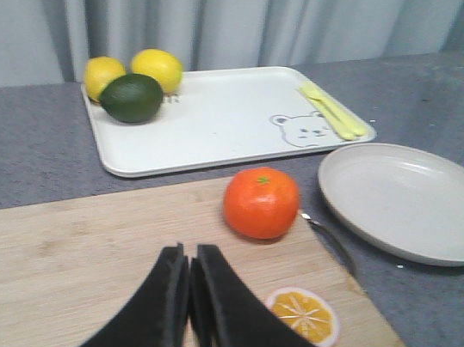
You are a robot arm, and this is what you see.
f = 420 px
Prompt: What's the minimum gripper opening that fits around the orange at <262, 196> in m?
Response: 0.066

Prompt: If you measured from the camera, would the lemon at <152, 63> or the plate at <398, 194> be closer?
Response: plate

